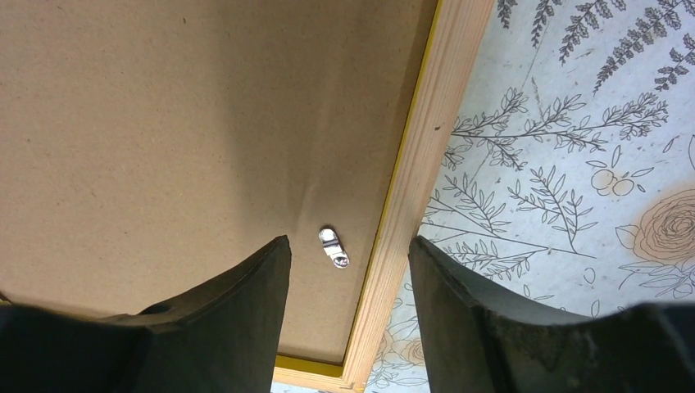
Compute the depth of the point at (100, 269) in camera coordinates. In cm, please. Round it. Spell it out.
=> eighteen centimetres
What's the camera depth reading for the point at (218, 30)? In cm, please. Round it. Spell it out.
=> twelve centimetres
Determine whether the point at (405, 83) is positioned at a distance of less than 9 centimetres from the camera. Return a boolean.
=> false
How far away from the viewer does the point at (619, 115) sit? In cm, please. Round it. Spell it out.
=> fourteen centimetres
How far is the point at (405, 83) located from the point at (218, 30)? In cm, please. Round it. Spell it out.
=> seven centimetres
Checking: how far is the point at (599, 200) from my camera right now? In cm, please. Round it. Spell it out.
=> fifteen centimetres
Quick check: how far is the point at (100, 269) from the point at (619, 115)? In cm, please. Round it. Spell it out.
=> twenty-five centimetres
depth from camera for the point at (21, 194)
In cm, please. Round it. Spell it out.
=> sixteen centimetres
